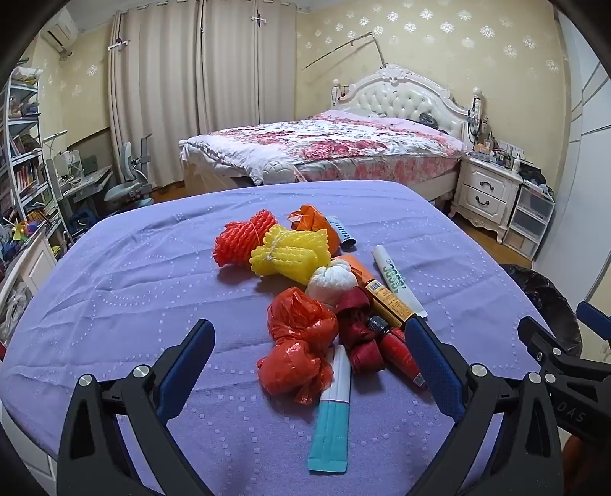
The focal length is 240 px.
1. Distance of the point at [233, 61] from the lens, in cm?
Around 200.7 cm.
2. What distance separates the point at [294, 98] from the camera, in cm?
Its depth is about 281.8 cm.
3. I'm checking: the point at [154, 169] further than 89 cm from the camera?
Yes.
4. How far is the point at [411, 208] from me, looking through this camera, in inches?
That's 14.8 in.
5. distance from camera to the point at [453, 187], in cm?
Depth: 160.4 cm.
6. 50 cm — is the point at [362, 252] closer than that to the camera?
Yes.
